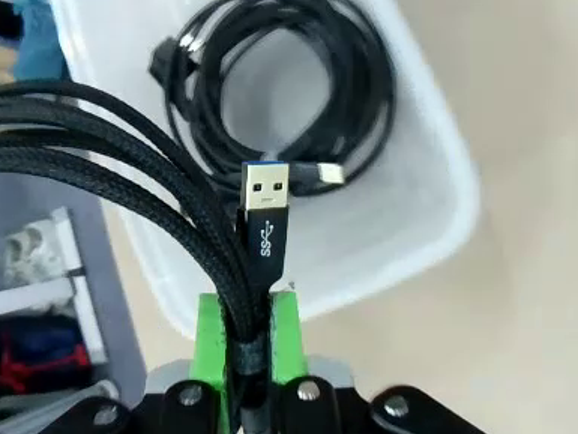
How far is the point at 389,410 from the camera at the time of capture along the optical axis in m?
0.104

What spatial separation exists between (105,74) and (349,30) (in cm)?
18.3

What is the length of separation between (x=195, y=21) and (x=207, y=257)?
0.964 feet

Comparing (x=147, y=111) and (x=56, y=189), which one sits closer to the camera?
(x=147, y=111)

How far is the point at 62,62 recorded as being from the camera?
1560mm

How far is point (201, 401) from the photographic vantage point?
10.5 centimetres

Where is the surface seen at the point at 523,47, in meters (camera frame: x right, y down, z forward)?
(0.173, -0.122, 0.362)

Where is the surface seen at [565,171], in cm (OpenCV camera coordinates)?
(19.9, -3.0, 35.8)

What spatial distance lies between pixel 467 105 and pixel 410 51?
0.111 m

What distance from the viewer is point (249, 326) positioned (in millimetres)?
142

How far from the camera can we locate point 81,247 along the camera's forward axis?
1.589 m

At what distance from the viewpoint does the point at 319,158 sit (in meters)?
0.336

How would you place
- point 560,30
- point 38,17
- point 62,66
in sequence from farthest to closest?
point 62,66, point 38,17, point 560,30

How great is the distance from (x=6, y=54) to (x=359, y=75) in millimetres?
1433

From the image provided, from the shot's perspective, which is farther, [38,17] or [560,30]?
[38,17]

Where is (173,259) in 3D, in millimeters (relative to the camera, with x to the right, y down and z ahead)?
(-77, 29, 361)

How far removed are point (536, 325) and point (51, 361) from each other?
157.0cm

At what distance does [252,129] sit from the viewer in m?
0.430

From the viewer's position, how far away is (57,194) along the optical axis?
1623mm

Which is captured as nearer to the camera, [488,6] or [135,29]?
[488,6]

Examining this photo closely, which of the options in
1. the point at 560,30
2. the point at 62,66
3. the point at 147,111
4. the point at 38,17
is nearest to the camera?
the point at 560,30

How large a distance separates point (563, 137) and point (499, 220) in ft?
0.252

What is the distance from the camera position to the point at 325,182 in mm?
330
